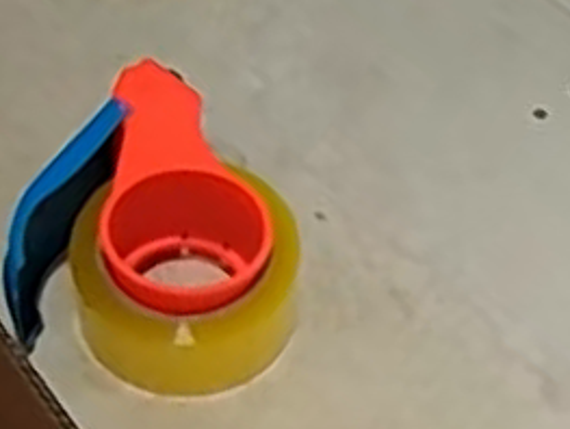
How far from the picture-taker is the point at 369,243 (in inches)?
25.79

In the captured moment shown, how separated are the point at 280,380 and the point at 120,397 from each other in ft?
0.249

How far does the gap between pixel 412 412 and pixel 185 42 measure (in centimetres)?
27.8

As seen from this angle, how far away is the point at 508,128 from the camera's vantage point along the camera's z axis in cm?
71.4

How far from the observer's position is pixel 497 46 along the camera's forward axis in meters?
0.759

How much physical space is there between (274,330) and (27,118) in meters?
0.207

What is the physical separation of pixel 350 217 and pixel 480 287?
76mm

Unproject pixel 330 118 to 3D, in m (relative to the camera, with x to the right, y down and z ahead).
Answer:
(0.026, -0.055, 0.715)

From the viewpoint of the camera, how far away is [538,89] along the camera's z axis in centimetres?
73.7

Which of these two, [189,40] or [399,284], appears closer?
[399,284]

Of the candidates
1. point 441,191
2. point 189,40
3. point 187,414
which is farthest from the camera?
point 189,40

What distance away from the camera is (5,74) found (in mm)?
722

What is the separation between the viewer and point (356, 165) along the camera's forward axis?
69.0 cm

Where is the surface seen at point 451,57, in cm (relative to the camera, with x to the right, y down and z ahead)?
(9.9, -9.3, 74.9)

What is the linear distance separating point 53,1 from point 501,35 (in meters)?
0.274

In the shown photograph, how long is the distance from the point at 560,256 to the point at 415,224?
7.6 centimetres

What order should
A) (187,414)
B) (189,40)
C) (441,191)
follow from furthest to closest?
(189,40) → (441,191) → (187,414)

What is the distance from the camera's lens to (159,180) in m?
0.598

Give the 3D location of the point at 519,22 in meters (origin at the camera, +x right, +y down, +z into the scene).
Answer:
(0.143, -0.118, 0.778)

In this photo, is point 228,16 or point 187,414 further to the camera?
point 228,16

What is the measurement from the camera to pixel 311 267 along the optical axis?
2.110ft

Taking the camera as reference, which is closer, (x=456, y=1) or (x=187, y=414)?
(x=187, y=414)

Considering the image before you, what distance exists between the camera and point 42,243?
0.597 m
